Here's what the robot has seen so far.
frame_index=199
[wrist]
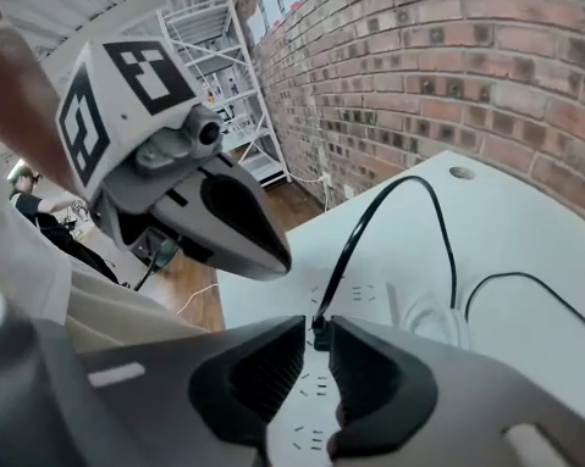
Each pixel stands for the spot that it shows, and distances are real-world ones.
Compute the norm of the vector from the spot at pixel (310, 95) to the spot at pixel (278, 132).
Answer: Straight line: 894 millimeters.
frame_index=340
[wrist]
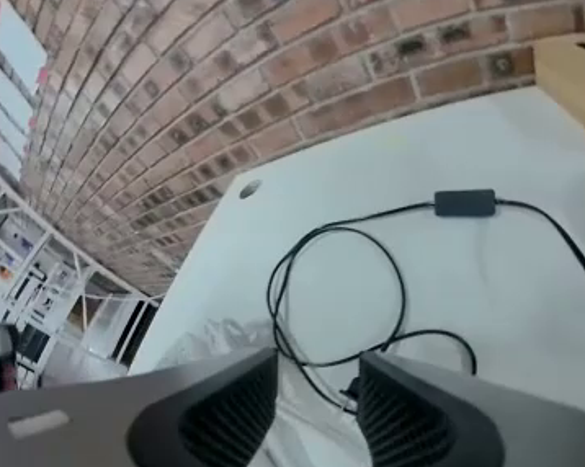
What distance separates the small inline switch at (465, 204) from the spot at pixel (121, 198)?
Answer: I get 1066 millimeters.
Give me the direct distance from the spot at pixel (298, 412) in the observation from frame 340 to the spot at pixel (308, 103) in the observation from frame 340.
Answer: Somewhere around 471 millimeters.
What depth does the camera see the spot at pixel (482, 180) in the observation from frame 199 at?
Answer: 246 millimeters from the camera.
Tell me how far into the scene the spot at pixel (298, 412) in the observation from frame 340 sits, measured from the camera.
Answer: Close to 179 millimeters.
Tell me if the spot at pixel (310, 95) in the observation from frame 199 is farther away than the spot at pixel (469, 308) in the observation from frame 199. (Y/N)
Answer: Y
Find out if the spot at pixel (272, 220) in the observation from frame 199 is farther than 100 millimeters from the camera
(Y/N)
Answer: Y
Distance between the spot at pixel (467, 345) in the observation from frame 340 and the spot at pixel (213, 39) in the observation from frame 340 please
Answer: approx 563 millimeters
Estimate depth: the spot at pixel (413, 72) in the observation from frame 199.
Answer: Its depth is about 314 millimeters.
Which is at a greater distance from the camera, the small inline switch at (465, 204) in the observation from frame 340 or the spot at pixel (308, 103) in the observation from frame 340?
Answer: The spot at pixel (308, 103) in the observation from frame 340 is more distant.
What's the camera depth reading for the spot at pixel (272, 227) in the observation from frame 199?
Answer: It's about 151 millimeters away.
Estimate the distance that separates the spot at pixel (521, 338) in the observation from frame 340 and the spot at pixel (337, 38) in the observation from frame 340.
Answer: Roughly 453 millimeters in a straight line.
